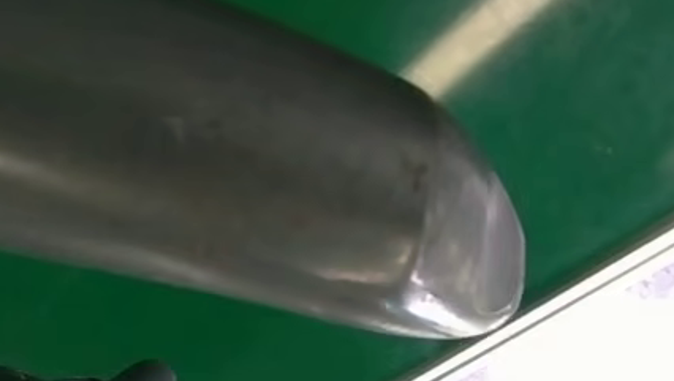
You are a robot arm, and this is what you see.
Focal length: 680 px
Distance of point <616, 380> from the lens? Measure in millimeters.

~2072 millimeters.

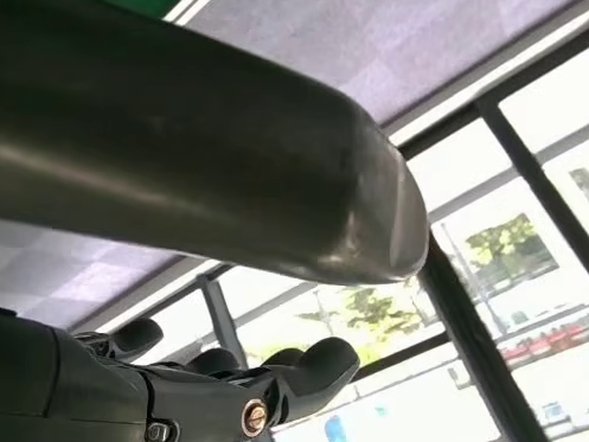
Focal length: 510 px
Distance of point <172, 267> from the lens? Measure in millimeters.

~3110 millimeters.

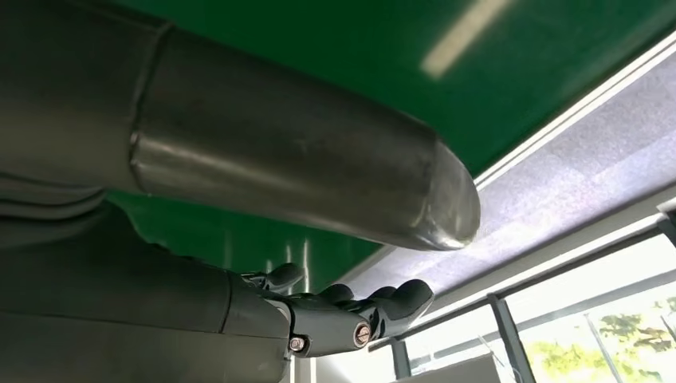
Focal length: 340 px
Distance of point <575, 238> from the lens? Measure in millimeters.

~2239 millimeters.

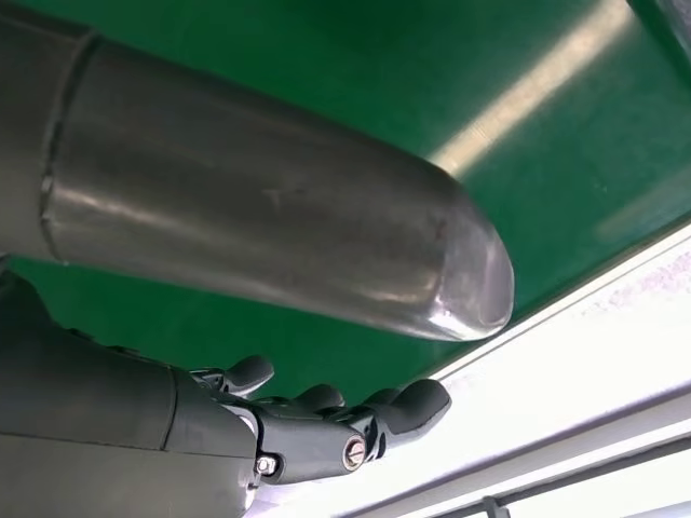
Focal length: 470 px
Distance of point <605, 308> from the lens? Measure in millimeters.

~1706 millimeters.

